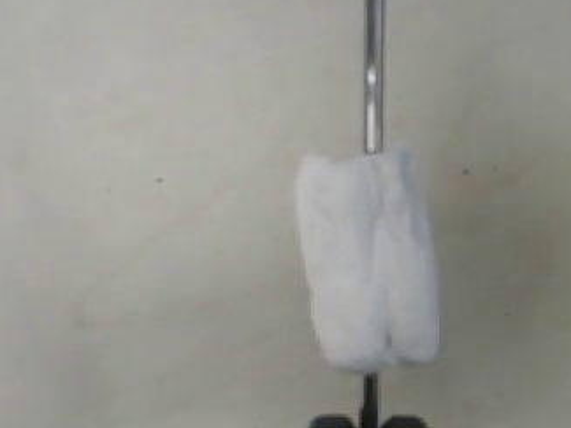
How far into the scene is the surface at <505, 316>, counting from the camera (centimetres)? 21.7
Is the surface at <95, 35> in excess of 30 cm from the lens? no
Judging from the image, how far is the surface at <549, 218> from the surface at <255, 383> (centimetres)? 9.0
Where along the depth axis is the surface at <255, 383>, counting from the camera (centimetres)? 18.8
